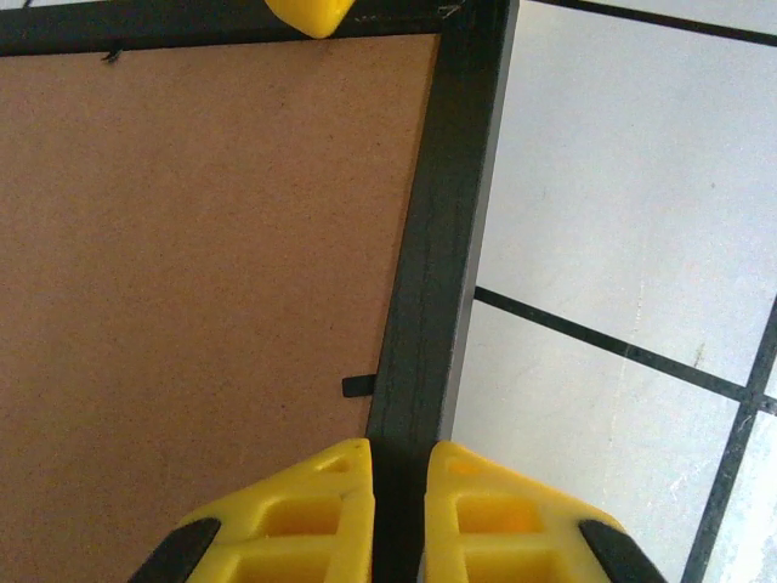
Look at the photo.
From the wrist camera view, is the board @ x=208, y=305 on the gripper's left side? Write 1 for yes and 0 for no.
1
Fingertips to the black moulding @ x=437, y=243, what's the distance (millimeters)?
around 46mm
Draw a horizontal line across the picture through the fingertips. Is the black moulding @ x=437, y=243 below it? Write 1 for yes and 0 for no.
0
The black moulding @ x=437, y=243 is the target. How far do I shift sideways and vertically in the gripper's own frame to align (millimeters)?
right by 9mm, up by 38mm
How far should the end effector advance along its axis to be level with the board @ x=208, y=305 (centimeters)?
around 3.2cm
